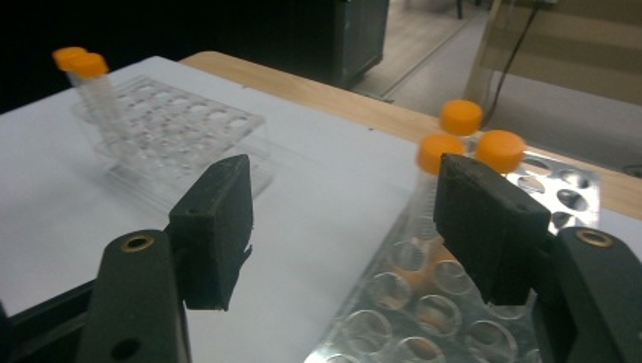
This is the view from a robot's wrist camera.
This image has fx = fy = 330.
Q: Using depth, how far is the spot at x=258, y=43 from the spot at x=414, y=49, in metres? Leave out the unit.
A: 1.45
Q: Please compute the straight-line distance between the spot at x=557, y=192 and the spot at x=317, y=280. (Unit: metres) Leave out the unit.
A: 0.17
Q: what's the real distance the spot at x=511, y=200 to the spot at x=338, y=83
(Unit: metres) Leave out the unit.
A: 1.67
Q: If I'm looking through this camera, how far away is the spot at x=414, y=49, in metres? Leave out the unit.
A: 2.44
